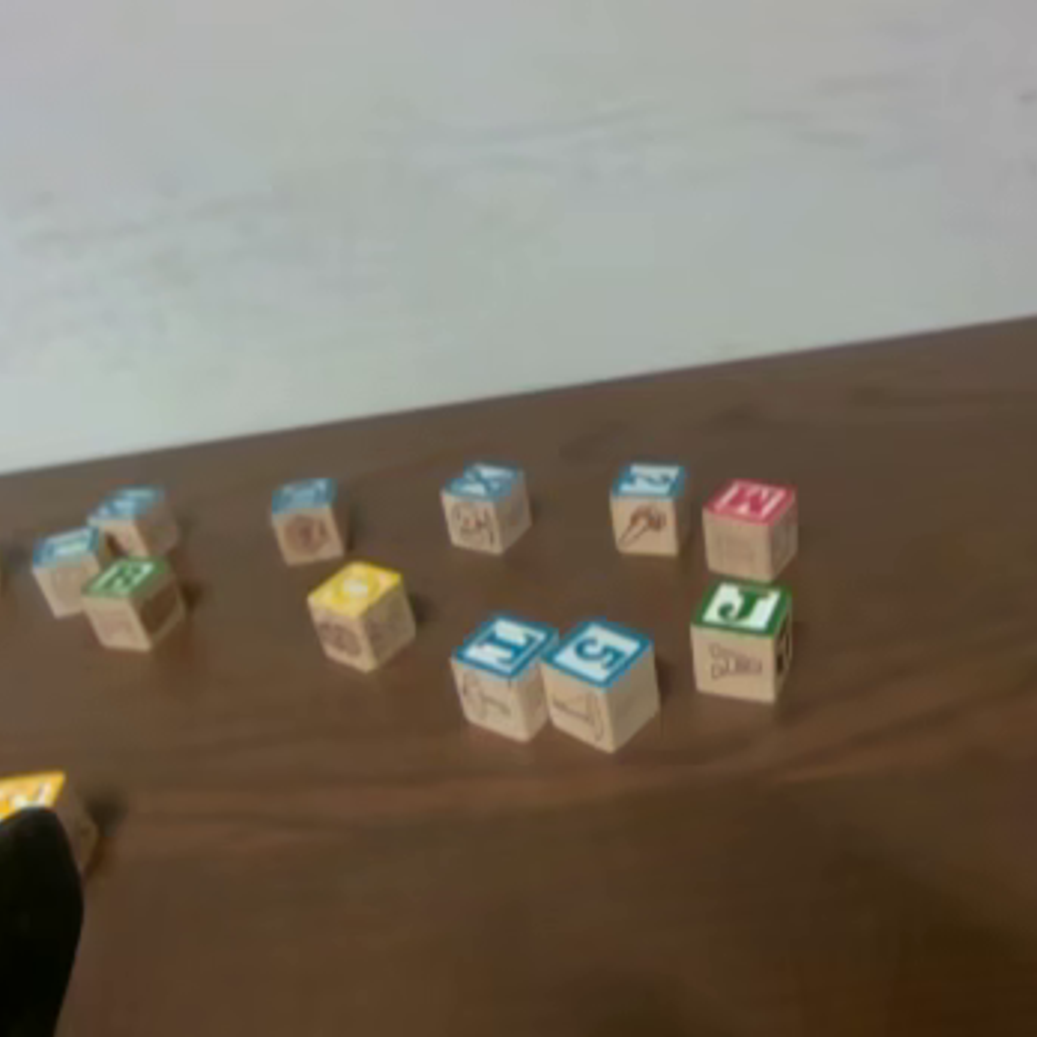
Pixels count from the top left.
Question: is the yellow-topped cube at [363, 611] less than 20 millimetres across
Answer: No.

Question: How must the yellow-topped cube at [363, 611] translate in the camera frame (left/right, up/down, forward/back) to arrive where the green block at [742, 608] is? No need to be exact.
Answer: 142 millimetres right, 4 millimetres up, 38 millimetres back.

